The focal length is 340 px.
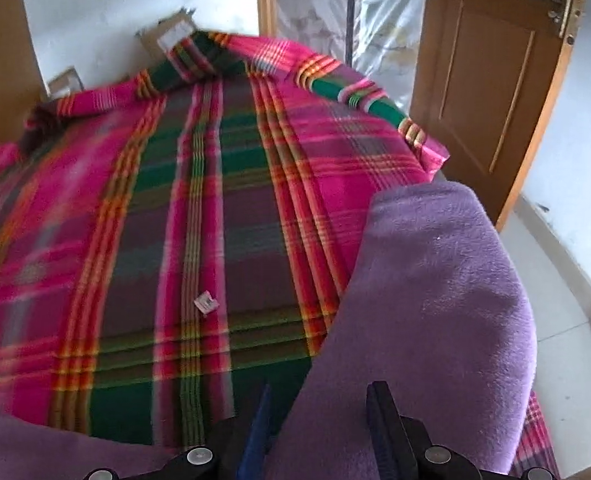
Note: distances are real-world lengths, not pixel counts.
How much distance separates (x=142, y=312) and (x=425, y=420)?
5.94 inches

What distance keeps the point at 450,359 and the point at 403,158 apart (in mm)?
192

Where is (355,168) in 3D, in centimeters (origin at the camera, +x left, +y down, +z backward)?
(-4.5, -5.6, -25.7)

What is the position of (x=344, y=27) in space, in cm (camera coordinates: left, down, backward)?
(-21.8, -109.9, -148.2)

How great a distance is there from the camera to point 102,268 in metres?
0.198

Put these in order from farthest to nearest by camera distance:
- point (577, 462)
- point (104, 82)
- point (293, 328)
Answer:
point (104, 82)
point (577, 462)
point (293, 328)

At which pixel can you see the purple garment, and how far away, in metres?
[435, 309], 0.140 metres

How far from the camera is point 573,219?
965 millimetres

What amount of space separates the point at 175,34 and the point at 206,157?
106.9 centimetres

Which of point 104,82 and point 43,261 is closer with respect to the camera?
point 43,261

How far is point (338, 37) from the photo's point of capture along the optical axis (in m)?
1.517

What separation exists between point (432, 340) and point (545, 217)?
1.381 m

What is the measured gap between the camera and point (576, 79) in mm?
803

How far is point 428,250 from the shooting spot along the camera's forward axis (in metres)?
0.164

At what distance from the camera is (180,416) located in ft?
0.427

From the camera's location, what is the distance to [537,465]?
9.8 centimetres

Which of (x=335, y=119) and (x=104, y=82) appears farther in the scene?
(x=104, y=82)

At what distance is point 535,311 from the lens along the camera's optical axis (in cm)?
92.0
